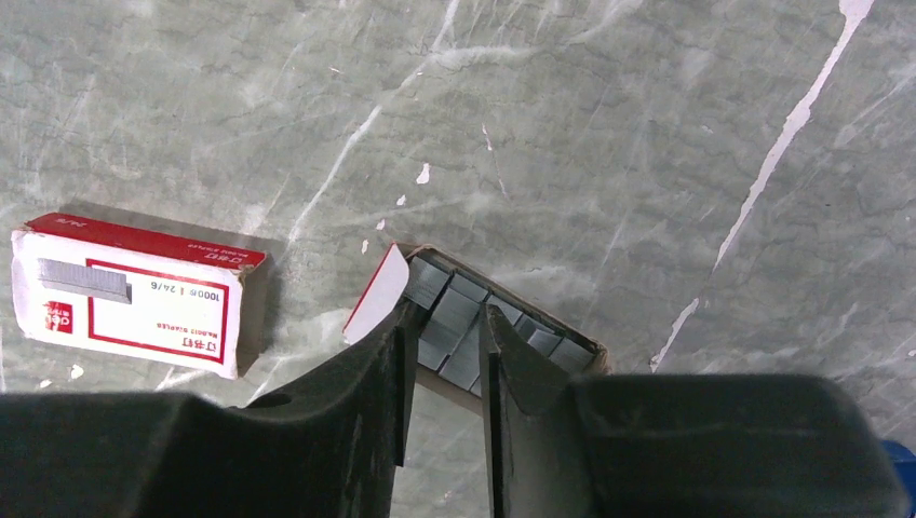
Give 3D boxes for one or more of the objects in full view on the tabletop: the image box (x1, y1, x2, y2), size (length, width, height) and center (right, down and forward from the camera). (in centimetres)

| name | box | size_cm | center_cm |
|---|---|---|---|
| red and white box | [12, 213, 267, 379] | [7.0, 3.9, 1.8] | [-9.8, 1.1, 15.0] |

